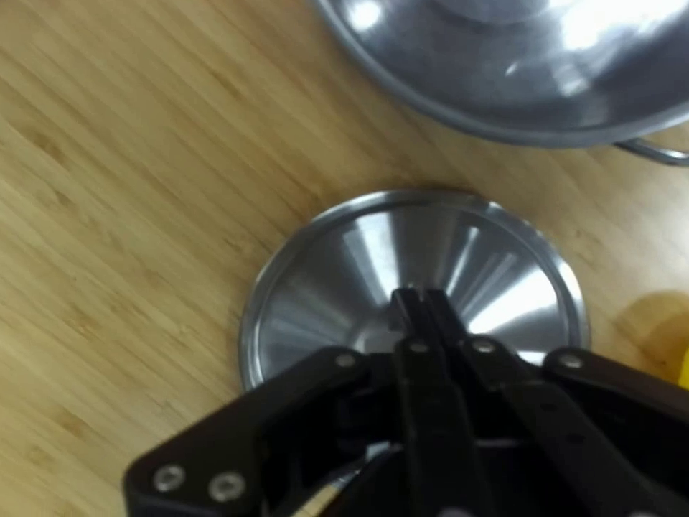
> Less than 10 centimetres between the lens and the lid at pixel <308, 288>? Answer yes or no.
no
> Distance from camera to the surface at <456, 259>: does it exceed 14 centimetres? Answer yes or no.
yes
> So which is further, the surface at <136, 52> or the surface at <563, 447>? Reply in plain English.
As for the surface at <136, 52> and the surface at <563, 447>, the farther away is the surface at <136, 52>.
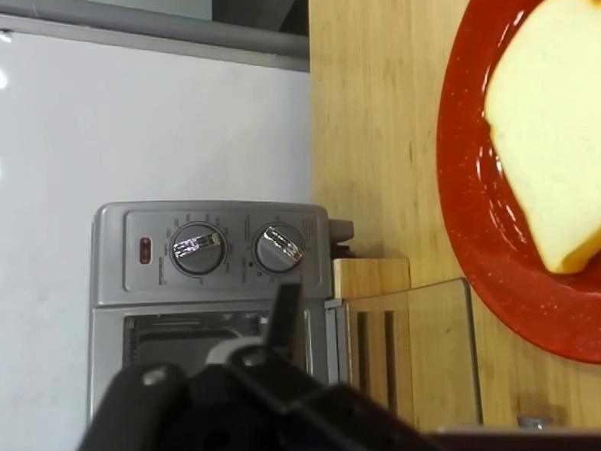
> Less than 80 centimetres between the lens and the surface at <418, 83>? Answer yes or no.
yes
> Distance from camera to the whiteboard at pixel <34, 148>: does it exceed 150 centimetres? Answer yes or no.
no
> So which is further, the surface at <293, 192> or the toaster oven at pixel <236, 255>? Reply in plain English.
As for the surface at <293, 192> and the toaster oven at pixel <236, 255>, the farther away is the surface at <293, 192>.
